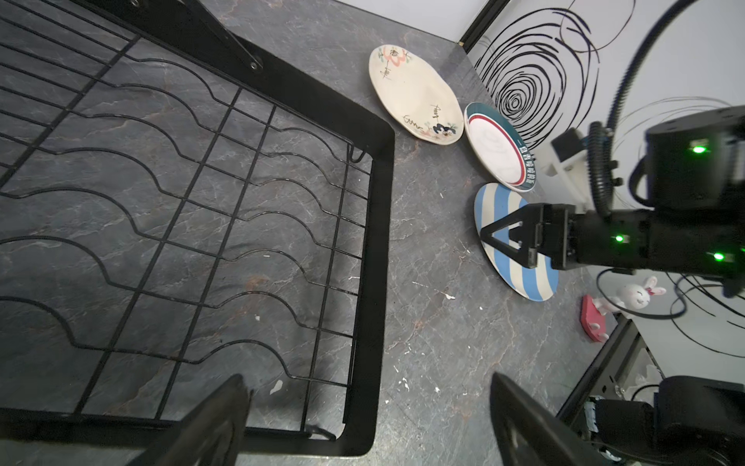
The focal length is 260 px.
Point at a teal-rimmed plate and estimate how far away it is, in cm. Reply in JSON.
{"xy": [495, 149], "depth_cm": 54.1}
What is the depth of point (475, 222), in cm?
42.2
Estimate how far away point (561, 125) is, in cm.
59.3
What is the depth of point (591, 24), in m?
0.53
